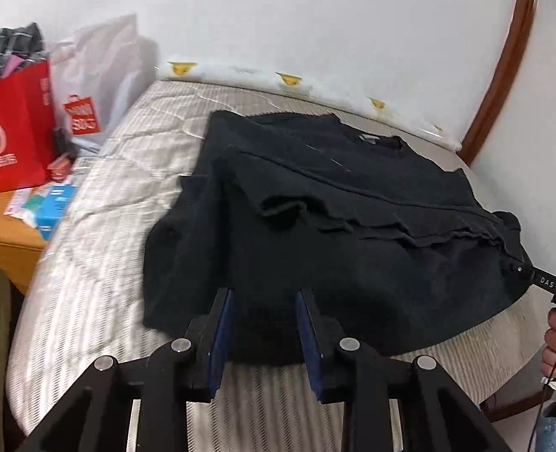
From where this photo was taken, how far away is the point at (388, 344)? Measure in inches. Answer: 6.6 inches
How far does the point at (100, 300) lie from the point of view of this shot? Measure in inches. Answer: 6.2 inches
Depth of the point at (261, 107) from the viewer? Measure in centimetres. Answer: 46.3 centimetres
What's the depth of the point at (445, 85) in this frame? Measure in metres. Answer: 0.572 metres
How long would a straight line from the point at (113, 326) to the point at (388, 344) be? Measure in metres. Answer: 0.201 metres
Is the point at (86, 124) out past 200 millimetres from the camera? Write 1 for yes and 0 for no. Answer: 1
